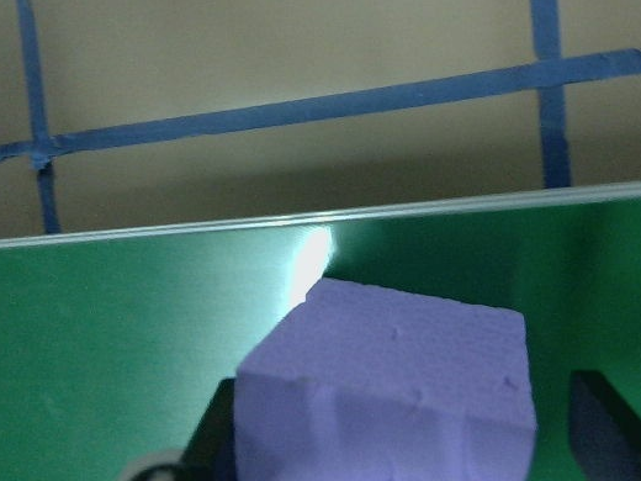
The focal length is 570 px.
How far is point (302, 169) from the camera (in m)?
0.251
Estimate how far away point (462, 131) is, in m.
0.232
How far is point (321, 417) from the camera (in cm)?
12.7
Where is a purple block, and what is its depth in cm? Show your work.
Pixel: (376, 382)
Opposite edges: (237, 379), (529, 379)
Size in the image = 529 - 237 = 292 px
Real size: about 6.7 cm
Distance = focal length * real size / size in the image = 570 * 6.7 / 292 = 13.1 cm
